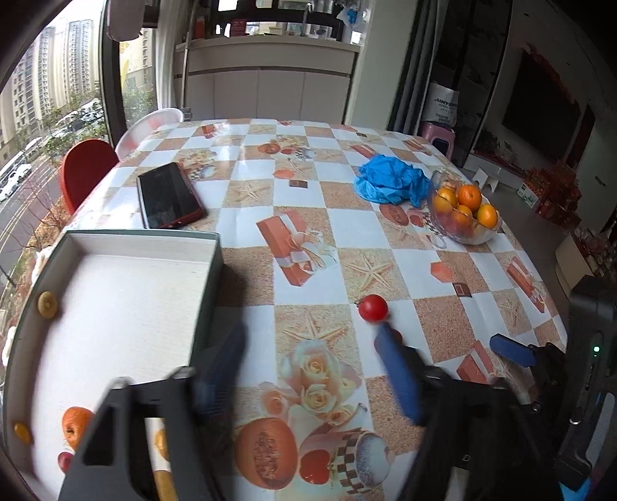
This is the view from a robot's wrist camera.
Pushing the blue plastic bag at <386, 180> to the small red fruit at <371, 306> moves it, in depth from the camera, closer
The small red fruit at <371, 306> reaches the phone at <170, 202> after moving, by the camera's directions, 22 centimeters left, 11 centimeters up and 7 centimeters forward.
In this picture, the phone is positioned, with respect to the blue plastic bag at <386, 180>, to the left.
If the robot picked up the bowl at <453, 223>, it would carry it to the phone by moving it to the left in the frame.
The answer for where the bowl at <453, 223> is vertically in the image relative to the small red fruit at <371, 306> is up.
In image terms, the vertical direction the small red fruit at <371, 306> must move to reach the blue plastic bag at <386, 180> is up.
